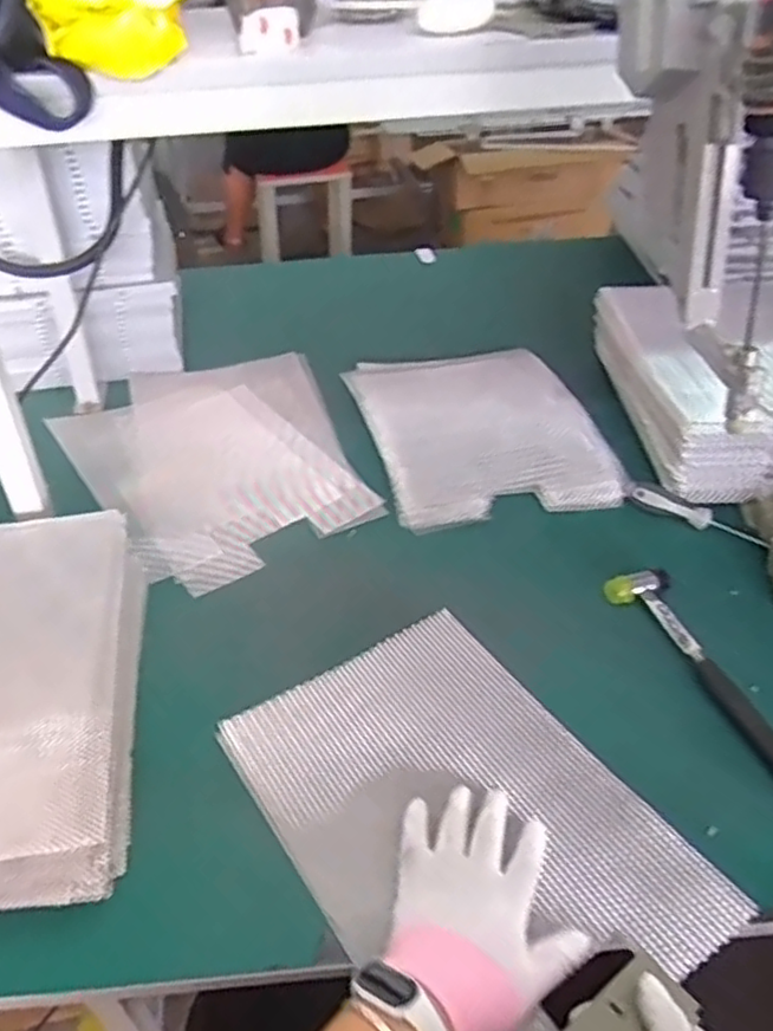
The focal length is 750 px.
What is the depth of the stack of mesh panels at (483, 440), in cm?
95.8
